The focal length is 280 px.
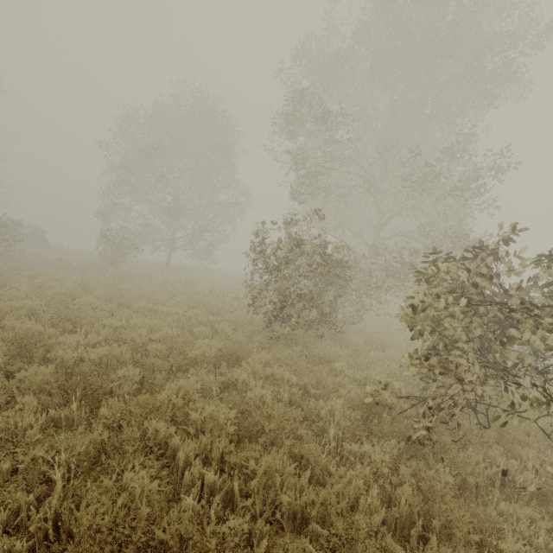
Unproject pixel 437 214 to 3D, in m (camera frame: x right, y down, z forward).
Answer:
(8.00, -3.07, 13.72)

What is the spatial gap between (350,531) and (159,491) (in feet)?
6.87

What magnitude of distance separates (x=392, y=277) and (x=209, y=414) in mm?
10302

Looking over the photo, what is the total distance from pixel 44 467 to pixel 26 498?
361mm

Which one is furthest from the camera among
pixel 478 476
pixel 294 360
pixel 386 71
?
pixel 386 71

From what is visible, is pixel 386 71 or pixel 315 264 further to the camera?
pixel 386 71

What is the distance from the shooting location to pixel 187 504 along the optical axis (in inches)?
110

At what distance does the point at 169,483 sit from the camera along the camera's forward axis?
10.8 ft

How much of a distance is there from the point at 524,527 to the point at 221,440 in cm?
358

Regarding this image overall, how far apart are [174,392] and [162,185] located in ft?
64.4

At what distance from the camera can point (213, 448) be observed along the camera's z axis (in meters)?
3.57

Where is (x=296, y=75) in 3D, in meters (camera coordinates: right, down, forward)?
(1.22, -12.05, 16.58)

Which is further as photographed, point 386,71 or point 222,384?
point 386,71

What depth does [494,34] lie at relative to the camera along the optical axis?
41.3 feet

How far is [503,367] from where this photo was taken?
423cm

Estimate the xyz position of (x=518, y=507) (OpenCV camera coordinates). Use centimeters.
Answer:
(288, 276, 330)

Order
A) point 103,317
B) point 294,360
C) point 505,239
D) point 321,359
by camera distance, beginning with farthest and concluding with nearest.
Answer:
point 103,317, point 321,359, point 294,360, point 505,239

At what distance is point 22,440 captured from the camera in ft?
10.5

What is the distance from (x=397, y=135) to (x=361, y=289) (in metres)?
10.4

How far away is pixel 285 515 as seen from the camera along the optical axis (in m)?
2.83

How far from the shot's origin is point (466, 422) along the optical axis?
5031mm

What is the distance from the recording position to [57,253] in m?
23.0

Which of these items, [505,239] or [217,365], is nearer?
[505,239]
